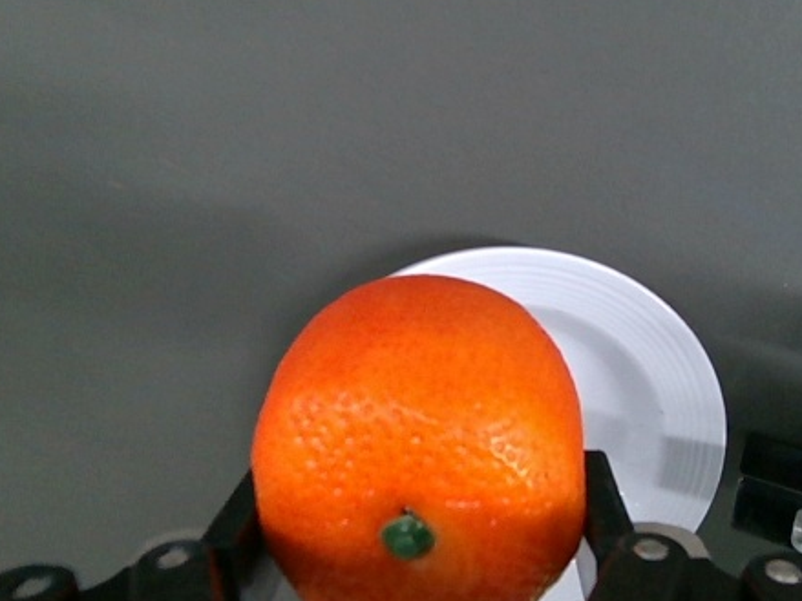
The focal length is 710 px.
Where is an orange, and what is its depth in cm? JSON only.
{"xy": [419, 457], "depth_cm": 11.7}
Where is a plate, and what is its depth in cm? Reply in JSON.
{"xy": [642, 368], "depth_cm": 34.6}
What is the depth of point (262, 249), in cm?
34.9
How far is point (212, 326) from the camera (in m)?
0.360
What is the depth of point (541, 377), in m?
0.132
